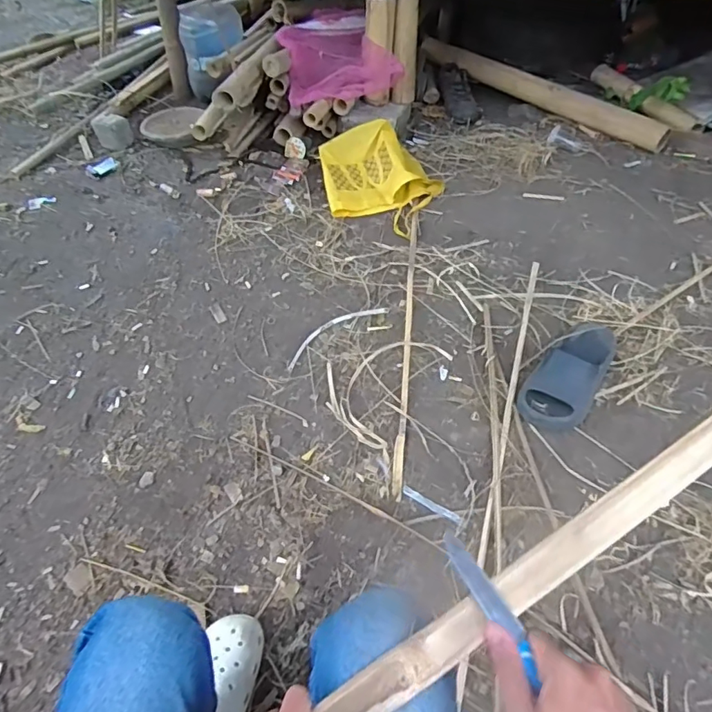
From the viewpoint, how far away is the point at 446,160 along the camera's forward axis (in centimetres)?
160.1

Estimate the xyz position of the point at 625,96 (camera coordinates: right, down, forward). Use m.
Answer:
(0.893, -0.864, 1.648)

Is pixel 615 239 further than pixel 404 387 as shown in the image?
Yes

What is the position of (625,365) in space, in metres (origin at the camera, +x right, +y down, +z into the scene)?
(0.560, 0.016, 1.076)

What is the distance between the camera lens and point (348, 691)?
1.251 ft

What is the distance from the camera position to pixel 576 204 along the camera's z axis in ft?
4.582

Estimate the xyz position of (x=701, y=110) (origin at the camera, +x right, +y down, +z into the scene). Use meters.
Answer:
(1.053, -0.753, 1.526)

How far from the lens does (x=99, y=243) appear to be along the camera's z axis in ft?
4.575

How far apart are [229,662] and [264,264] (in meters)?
0.913

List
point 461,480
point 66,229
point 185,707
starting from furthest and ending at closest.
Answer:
point 66,229 > point 461,480 > point 185,707

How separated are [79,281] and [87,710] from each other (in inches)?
45.35

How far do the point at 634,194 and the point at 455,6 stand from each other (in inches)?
48.46

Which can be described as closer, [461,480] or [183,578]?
[183,578]

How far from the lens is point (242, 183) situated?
5.160 ft

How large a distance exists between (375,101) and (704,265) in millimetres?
1075

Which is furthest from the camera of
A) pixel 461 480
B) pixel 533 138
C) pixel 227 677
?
pixel 533 138

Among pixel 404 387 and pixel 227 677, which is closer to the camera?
pixel 227 677

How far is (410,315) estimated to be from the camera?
1200mm

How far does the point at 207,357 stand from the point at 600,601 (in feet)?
2.911

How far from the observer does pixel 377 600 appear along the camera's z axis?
0.427m

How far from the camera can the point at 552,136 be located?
159.8cm

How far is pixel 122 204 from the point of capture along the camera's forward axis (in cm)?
151.6

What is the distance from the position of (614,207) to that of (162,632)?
143.1 centimetres
